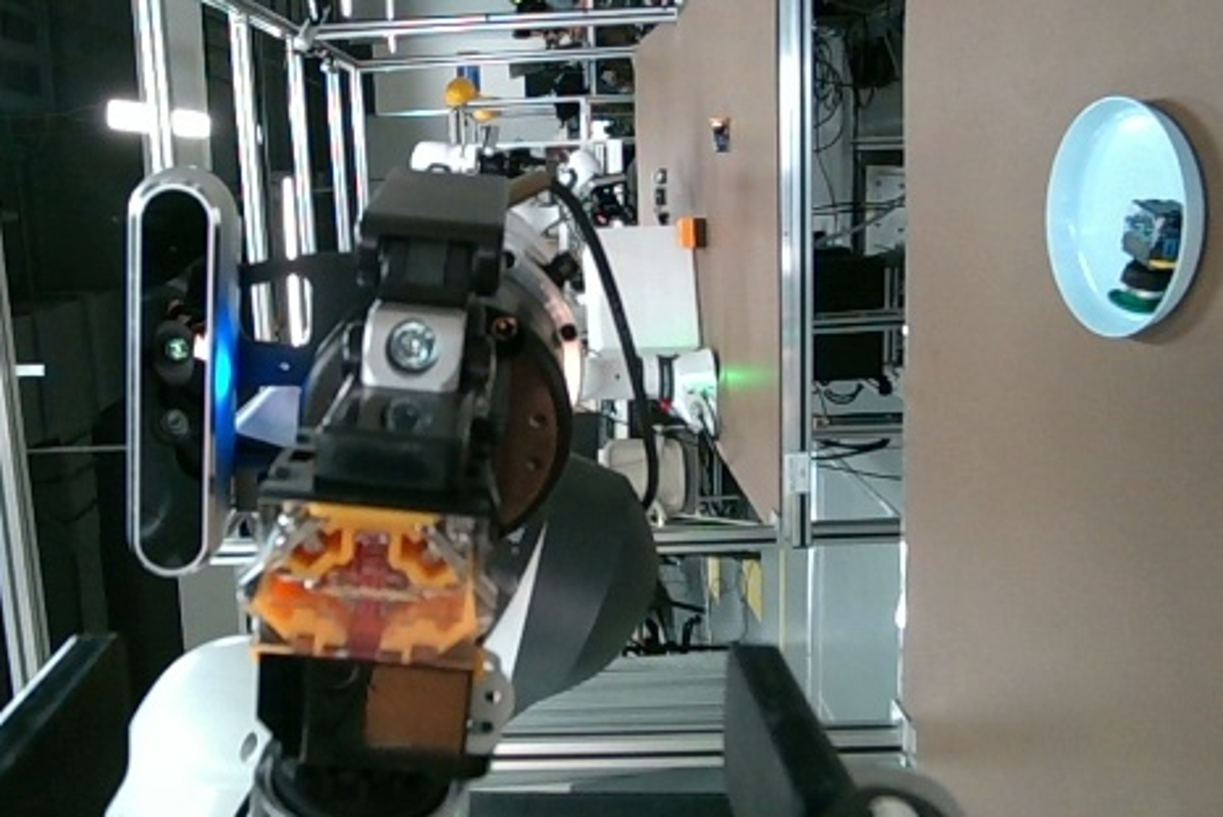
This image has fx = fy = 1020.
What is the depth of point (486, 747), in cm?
16.0
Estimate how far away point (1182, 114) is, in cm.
71.5
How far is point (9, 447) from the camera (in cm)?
135.8
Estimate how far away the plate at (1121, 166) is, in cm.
76.5
